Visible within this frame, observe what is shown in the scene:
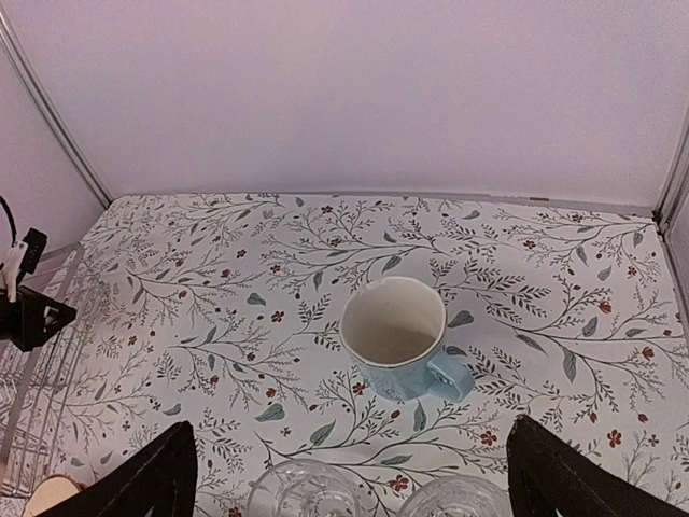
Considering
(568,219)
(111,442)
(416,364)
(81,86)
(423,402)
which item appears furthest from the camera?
(81,86)

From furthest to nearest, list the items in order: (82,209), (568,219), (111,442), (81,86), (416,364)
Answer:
(82,209), (81,86), (568,219), (111,442), (416,364)

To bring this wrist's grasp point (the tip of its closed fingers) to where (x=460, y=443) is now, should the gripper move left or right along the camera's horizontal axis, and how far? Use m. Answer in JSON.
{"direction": "right", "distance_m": 0.103}

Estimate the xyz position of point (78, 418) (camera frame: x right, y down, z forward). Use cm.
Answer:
(-38.0, 22.9, 38.9)

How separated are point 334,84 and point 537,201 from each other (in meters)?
0.334

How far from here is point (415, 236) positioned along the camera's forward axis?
18.94 inches

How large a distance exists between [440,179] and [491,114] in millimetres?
132

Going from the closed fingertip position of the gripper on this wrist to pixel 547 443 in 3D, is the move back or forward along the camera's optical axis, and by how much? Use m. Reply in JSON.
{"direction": "back", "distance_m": 0.021}

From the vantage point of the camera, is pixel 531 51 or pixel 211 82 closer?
pixel 531 51

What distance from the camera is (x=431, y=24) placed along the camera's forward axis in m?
0.360

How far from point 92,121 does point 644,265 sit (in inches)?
39.84

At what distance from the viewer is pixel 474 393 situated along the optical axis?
1.062 feet

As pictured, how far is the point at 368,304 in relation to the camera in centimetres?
30.5

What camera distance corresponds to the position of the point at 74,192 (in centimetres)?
73.7

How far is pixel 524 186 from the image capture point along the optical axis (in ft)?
1.609

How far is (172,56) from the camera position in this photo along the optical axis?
0.475 metres

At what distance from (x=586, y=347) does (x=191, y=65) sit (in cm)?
64.9

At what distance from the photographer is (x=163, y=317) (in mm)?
485

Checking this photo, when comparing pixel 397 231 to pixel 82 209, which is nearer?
pixel 397 231

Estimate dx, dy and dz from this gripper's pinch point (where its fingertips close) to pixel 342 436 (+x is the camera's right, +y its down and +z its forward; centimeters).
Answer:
(-0.4, 12.1, 23.2)

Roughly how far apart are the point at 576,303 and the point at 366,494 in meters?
0.299

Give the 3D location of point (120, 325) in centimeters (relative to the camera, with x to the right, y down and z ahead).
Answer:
(-35.3, 10.8, 49.3)

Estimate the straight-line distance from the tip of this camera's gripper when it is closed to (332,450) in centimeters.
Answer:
26.0

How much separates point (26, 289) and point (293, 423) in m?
0.375

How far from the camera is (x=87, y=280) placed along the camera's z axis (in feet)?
1.956

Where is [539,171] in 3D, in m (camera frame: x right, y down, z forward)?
(0.275, -0.120, 0.463)

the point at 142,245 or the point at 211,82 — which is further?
the point at 142,245
